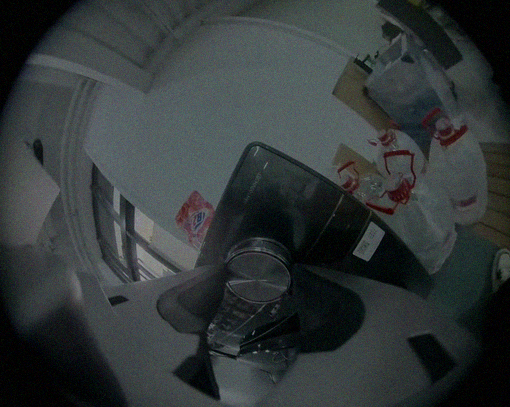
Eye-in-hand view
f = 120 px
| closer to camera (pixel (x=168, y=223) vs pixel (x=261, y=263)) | pixel (x=261, y=263) |
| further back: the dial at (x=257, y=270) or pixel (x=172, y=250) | pixel (x=172, y=250) |
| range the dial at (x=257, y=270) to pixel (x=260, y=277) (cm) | 0.9 |
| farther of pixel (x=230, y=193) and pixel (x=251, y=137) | pixel (x=251, y=137) |
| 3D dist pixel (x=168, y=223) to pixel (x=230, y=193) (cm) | 130.4 |
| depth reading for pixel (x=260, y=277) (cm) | 10.0 |
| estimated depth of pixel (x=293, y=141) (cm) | 78.6 |
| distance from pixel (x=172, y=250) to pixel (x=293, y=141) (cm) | 210.6 |
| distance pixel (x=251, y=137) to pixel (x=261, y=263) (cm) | 89.7 |
